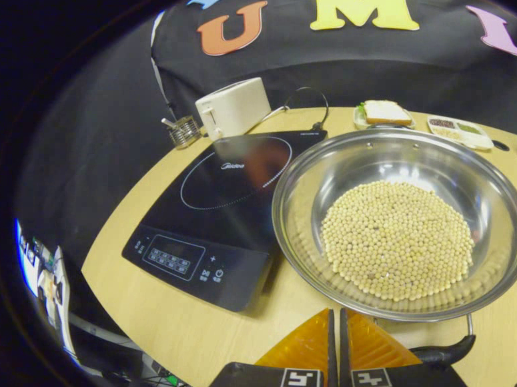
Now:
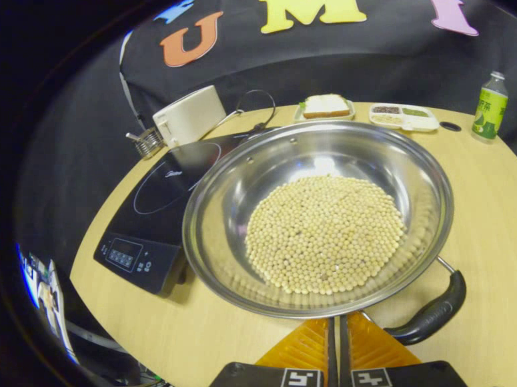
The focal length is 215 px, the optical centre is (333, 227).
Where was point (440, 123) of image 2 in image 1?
[492, 142]
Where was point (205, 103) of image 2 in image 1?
[253, 95]
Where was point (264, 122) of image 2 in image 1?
[320, 121]
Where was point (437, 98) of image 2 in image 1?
[482, 115]
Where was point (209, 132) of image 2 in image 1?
[255, 126]
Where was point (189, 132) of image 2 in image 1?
[236, 124]
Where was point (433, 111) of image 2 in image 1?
[484, 129]
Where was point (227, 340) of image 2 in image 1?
hidden
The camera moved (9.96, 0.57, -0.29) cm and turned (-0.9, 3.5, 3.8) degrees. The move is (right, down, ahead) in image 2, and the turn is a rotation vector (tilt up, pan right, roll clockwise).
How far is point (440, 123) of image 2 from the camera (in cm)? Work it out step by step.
Match in image 1: (492, 142)
Lens distortion: too large to triangulate
Depth ~ 41.5 cm
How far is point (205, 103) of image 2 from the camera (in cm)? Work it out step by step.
Match in image 1: (253, 95)
Lens distortion: too large to triangulate
Depth ~ 45.6 cm
